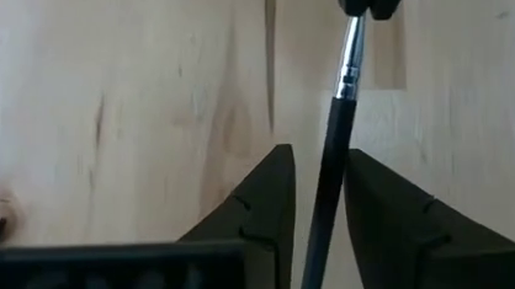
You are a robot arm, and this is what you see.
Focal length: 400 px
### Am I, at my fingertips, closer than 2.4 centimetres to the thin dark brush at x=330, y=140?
Yes.

